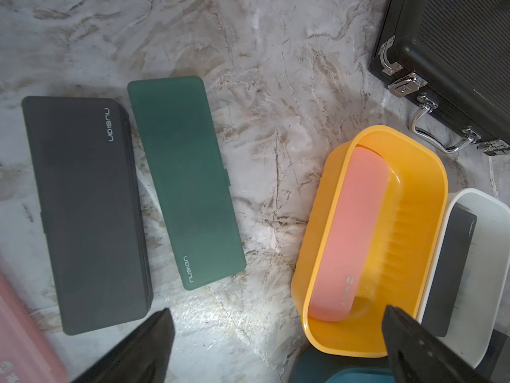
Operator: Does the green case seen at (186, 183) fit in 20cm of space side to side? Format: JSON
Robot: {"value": true}
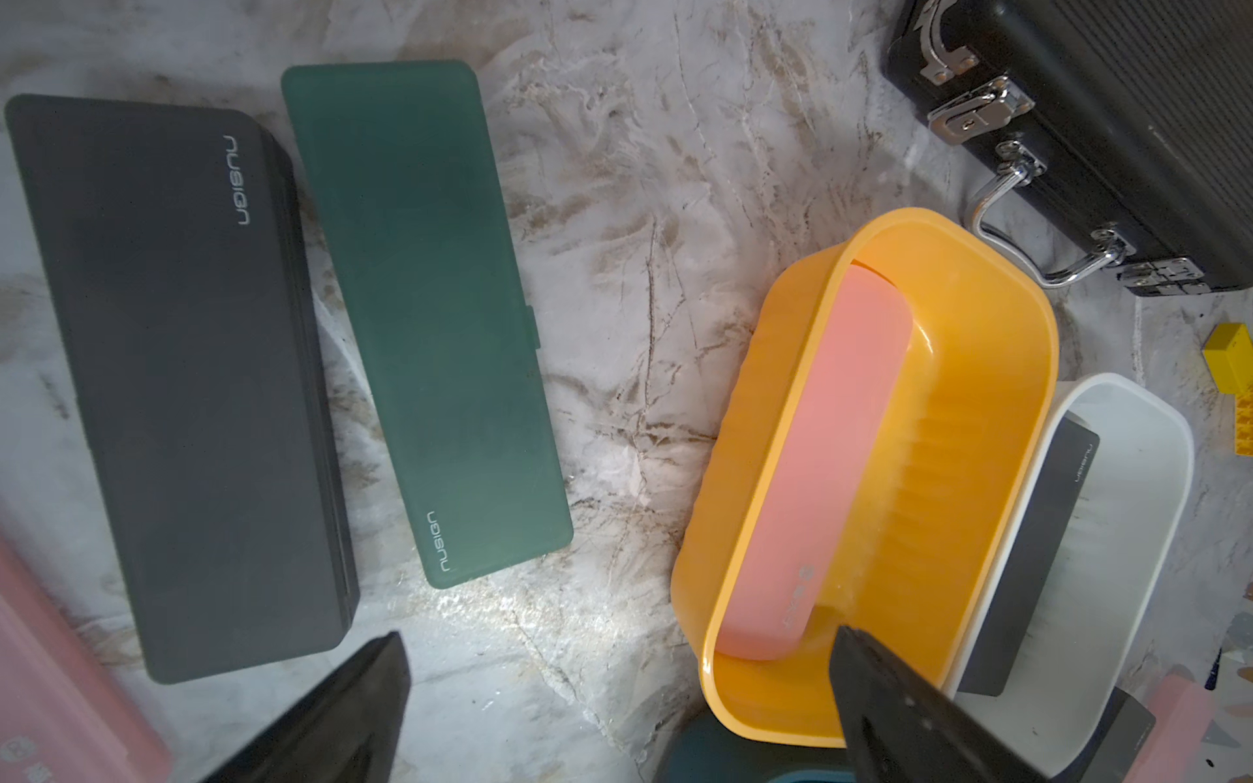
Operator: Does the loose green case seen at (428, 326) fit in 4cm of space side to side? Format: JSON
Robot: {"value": false}
